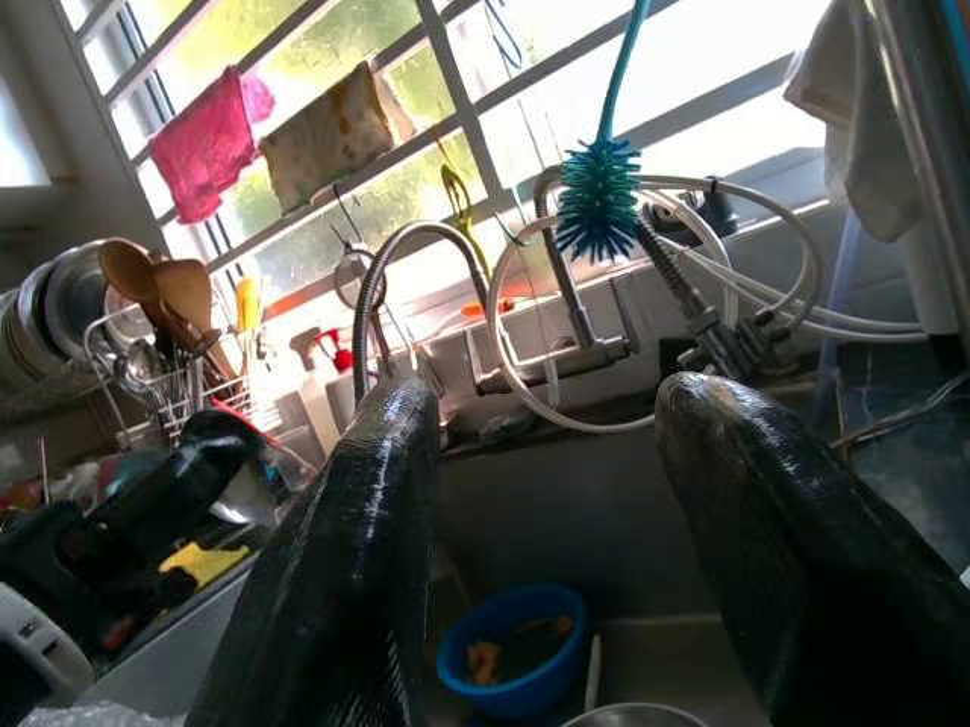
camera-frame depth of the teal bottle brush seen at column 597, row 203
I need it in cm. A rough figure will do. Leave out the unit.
43

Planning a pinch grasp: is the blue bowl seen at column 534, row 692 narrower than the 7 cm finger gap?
No.

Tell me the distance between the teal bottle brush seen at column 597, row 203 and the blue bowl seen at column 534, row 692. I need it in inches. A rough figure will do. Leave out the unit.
17

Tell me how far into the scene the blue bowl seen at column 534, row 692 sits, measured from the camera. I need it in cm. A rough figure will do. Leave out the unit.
56

